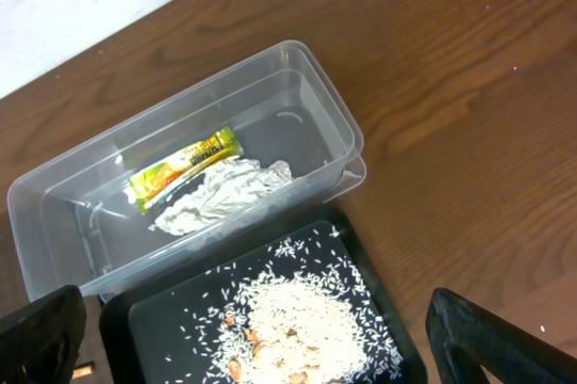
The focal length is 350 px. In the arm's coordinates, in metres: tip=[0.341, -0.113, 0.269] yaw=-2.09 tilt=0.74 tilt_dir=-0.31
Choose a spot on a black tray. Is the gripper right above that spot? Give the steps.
Black tray: at (145, 314)
Spot straight below the gripper: (302, 301)
Error right in the image ≈ -0.169 m
Error up in the image ≈ -0.015 m
Image right, in the arm's axes = (cos(yaw), sin(yaw)) = (cos(-2.09), sin(-2.09)) = (-0.496, -0.868)
Image up, in the arm's axes = (-sin(yaw), cos(yaw)) = (0.868, -0.496)
Move = error right · image right + error up · image up = -0.169 · (-0.496, -0.868) + (-0.015) · (0.868, -0.496) = (0.071, 0.154) m
Target = tip + move = (0.341, -0.113) + (0.071, 0.154) = (0.412, 0.041) m
Distance to move = √(0.071² + 0.154²) = 0.170 m
Lined up (within 0.02 m)? 0.170 ≥ 0.02, so no
